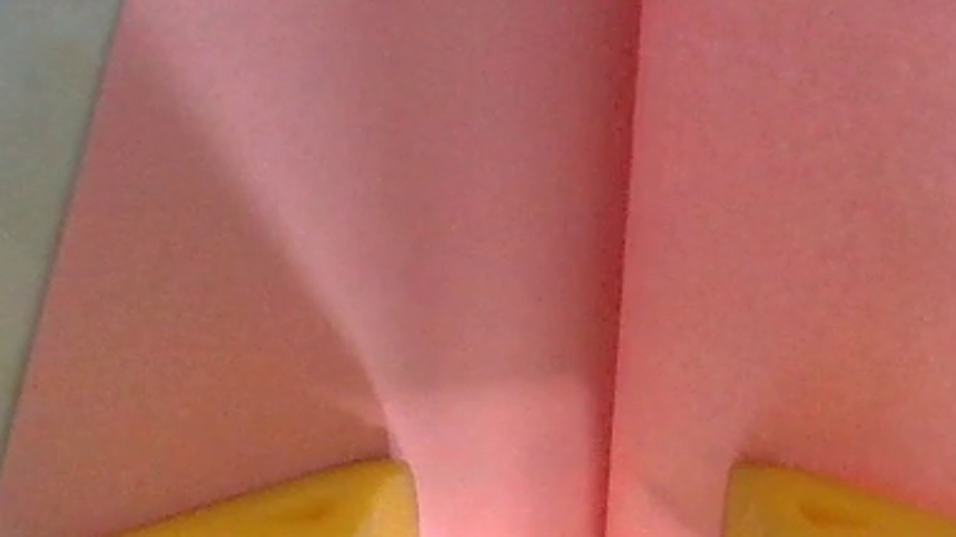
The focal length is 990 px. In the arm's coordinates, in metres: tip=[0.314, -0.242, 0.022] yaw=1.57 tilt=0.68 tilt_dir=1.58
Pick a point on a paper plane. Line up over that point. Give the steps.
Paper plane: pixel (774, 41)
Where the gripper would land: (527, 474)
Error right in the picture ≈ 0.021 m
Error up in the picture ≈ 0.043 m
Picture right, in the arm's axes = (cos(yaw), sin(yaw)) = (cos(1.57), sin(1.57)) = (0.001, 1.000)
Picture up, in the arm's axes = (-sin(yaw), cos(yaw)) = (-1.000, 0.001)
Move = error right × picture right + error up × picture up = 0.021 × (0.001, 1.000) + 0.043 × (-1.000, 0.001) = (-0.043, 0.021) m
Goal = tip + move = (0.314, -0.242) + (-0.043, 0.021) = (0.271, -0.221) m
Distance to move = √((-0.043)² + 0.021²) = 0.048 m
Lined up before the move (within 0.02 m)? 0.048 ≥ 0.02, so no
